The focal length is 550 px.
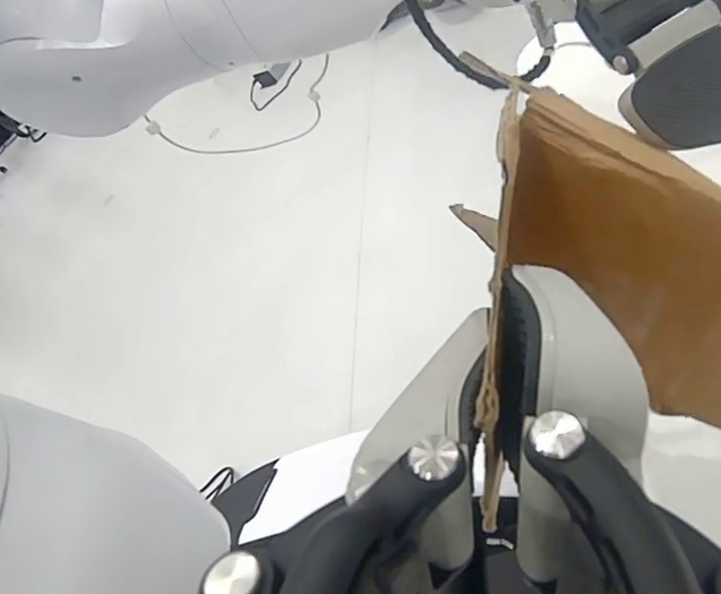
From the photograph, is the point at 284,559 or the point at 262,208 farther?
the point at 262,208

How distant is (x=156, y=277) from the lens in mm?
2195

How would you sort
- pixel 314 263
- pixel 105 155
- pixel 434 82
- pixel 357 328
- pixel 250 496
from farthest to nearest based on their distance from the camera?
pixel 105 155 → pixel 434 82 → pixel 314 263 → pixel 357 328 → pixel 250 496

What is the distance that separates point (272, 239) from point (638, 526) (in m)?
1.852

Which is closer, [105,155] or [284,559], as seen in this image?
[284,559]

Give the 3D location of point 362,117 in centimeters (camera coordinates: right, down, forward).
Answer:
(3.5, -65.7, 201.8)

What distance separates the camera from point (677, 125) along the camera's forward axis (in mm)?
183

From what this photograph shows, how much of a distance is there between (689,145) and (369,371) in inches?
45.75

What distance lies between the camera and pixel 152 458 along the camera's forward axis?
1.348ft

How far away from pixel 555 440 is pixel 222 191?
2.304 metres

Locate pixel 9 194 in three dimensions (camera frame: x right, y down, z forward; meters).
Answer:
(-2.277, -0.682, 4.049)

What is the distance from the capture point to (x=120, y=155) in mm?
3218

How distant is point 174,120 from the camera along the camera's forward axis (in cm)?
307.1

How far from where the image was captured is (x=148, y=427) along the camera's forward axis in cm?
173.4

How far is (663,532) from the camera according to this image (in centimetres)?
6.3

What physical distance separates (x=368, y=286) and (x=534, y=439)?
1.411 m

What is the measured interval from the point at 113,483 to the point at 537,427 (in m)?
0.339

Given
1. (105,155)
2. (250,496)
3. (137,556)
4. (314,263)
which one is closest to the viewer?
(137,556)

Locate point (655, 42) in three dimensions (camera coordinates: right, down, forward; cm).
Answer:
(11.1, -9.6, 18.4)

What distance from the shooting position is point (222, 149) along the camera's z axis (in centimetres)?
251.8

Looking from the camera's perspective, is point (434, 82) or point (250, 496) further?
point (434, 82)

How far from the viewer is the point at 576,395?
8.8 centimetres

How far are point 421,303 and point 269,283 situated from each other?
1.914ft
